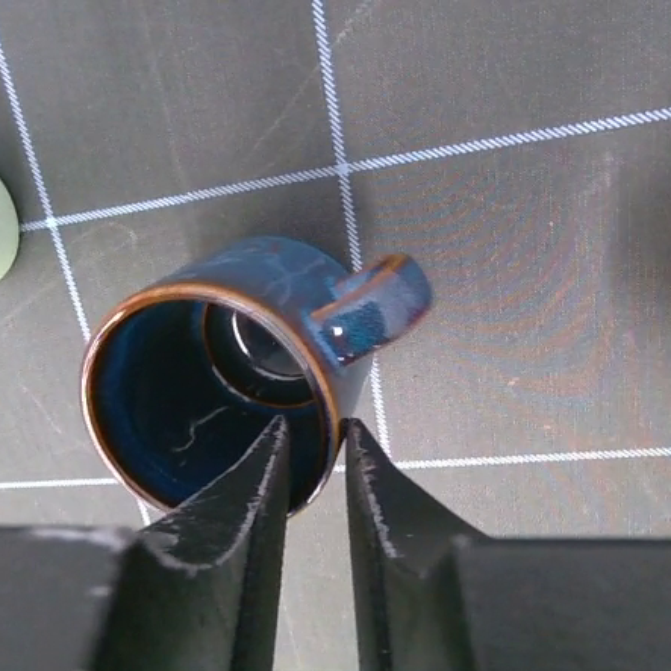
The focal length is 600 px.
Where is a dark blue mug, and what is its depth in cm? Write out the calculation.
Location: (280, 273)
Edges: (152, 505), (308, 245)
Size in pixels = sqrt((308 - 152)^2 + (505 - 245)^2) = 303 px
Actual size ≈ 8.3 cm
Depth = focal length * actual size / size in pixels = 600 * 8.3 / 303 = 16.4 cm
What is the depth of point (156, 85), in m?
0.19
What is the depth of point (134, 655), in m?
0.04
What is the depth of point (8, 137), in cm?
20.6
